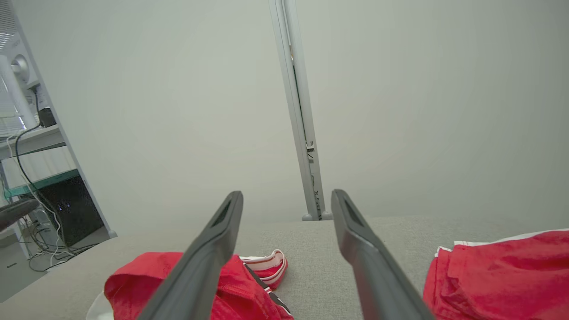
Give me the range from the camera to the spot at <375, 25>. Report lengths in centimetres.
Answer:
around 59.0 cm
The spot at <198, 122> is how far from the camera? Report lengths in centimetres.
Answer:
around 77.5 cm
How far away from the viewer does the spot at <266, 214> sit? Report lengths in centimetres.
Answer:
around 82.3 cm
Say the depth of the spot at <483, 88>. Report lengths in centimetres.
Answer:
around 56.3 cm
